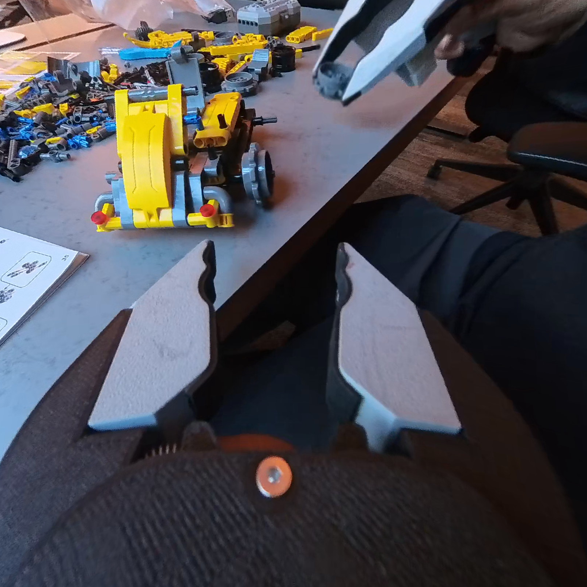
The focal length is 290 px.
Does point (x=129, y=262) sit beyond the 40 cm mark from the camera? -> no
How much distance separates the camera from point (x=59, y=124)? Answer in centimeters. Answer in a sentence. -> Point (x=59, y=124) has a depth from the camera of 26.3 cm.
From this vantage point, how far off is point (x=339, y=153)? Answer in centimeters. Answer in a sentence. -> As far as I can tell, point (x=339, y=153) is 24.1 cm from the camera.
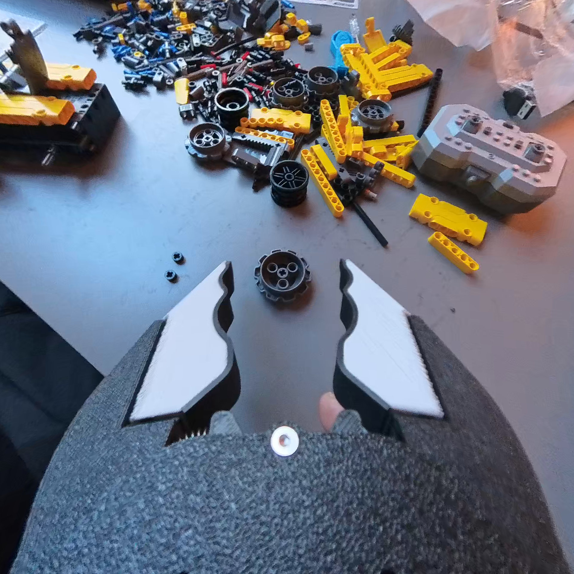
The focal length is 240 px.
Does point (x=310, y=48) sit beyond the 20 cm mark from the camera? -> yes
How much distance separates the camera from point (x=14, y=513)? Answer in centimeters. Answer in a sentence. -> Point (x=14, y=513) has a depth from the camera of 19.0 cm.
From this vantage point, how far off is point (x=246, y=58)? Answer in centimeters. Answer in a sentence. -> As far as I can tell, point (x=246, y=58) is 26.2 cm from the camera.
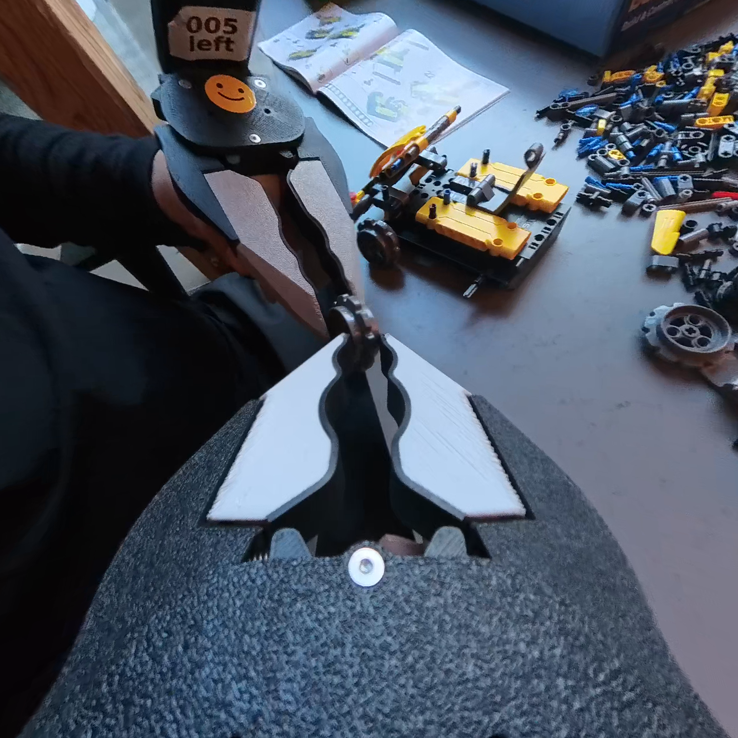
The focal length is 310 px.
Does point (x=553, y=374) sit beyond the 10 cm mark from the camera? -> yes
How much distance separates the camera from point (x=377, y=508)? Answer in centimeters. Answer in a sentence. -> Point (x=377, y=508) has a depth from the camera of 18.8 cm.
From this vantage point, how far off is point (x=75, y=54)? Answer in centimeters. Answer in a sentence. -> As far as I can tell, point (x=75, y=54) is 61.6 cm from the camera.
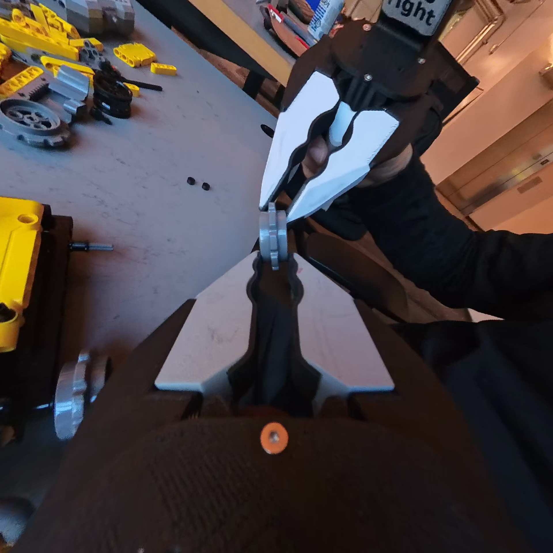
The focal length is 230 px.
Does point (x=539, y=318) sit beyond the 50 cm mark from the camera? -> no
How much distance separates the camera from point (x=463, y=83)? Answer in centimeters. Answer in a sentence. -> Point (x=463, y=83) has a depth from the camera of 91.9 cm.
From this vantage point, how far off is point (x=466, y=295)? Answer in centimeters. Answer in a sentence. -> As far as I can tell, point (x=466, y=295) is 32.4 cm from the camera.
